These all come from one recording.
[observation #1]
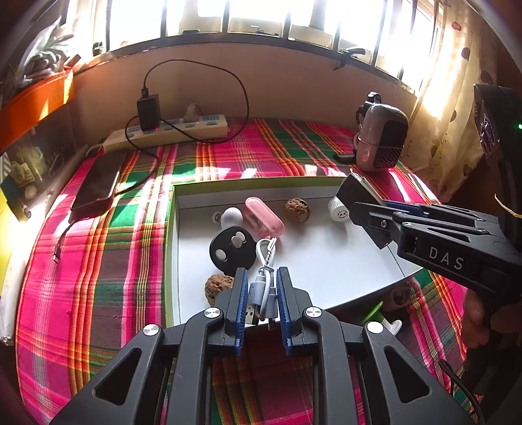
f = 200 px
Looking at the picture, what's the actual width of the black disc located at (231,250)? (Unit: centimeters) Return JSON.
{"result_cm": 4.1}

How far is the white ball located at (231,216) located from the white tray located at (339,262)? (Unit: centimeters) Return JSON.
{"result_cm": 11.8}

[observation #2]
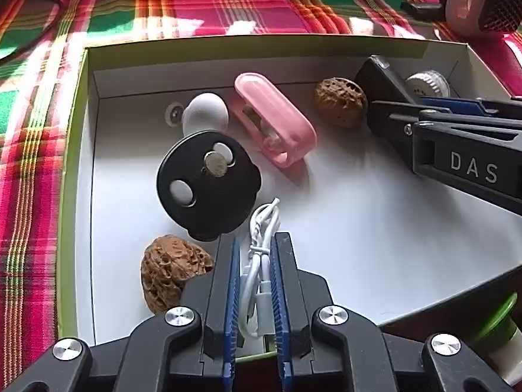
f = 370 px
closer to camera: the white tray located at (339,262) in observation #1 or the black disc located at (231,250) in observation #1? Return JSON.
{"result": "black disc"}

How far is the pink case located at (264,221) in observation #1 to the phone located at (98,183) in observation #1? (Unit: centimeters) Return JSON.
{"result_cm": 25.0}

